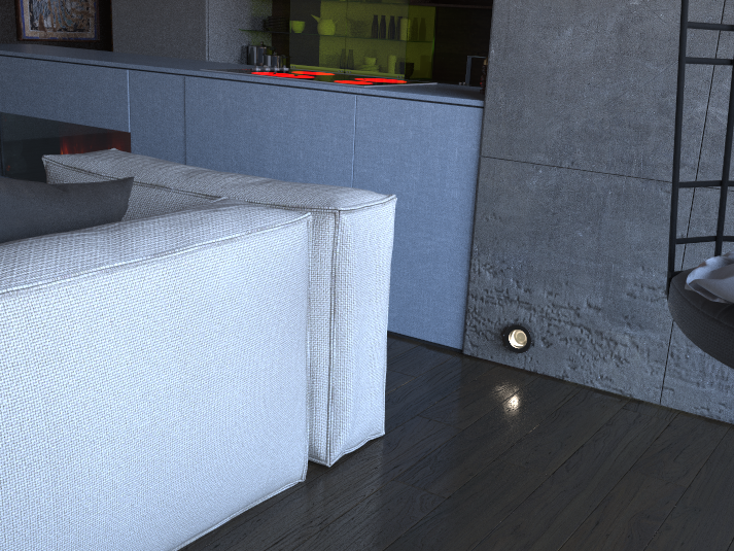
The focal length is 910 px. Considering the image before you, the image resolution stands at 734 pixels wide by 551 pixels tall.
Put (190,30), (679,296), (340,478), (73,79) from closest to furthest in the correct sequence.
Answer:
(679,296)
(340,478)
(73,79)
(190,30)

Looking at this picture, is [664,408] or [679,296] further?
[664,408]

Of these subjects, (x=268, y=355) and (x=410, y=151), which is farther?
(x=410, y=151)

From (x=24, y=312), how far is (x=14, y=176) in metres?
3.08

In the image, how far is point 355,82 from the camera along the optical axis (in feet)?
10.9

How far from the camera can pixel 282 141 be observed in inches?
132

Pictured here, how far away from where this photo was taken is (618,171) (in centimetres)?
266

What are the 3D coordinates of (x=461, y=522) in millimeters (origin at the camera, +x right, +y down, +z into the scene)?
(212, 554, 2020)

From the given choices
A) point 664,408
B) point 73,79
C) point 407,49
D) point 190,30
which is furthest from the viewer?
point 190,30

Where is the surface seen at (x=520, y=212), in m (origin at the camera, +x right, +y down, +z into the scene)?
(0.48, -0.20, 2.86)

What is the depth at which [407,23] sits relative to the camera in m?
5.94

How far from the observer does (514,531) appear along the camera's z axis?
6.54ft

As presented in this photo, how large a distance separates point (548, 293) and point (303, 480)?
108 centimetres

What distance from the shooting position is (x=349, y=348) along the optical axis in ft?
7.18

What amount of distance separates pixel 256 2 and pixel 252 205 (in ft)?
17.0

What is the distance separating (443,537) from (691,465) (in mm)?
793

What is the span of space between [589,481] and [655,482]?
169mm

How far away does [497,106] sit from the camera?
2.83m

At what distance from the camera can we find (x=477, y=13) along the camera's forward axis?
19.9ft

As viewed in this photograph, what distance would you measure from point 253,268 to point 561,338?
4.33ft

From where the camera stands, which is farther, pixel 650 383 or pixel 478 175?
pixel 478 175

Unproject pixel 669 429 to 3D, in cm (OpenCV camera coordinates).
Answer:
(86, 44, 256)

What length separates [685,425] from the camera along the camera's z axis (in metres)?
2.60
